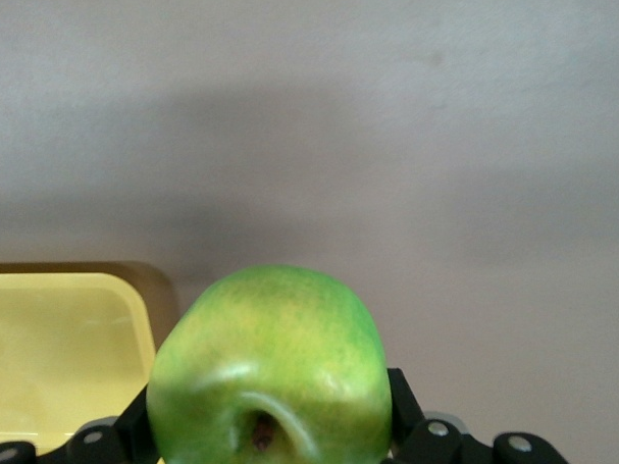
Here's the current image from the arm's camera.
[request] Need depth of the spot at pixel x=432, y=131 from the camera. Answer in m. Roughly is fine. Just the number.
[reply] 0.30
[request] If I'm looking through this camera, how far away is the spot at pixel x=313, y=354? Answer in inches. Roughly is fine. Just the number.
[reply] 4
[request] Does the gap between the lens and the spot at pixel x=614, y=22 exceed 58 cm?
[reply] No.
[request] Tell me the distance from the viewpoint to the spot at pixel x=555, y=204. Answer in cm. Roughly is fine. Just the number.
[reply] 32
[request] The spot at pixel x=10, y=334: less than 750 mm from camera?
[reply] Yes.
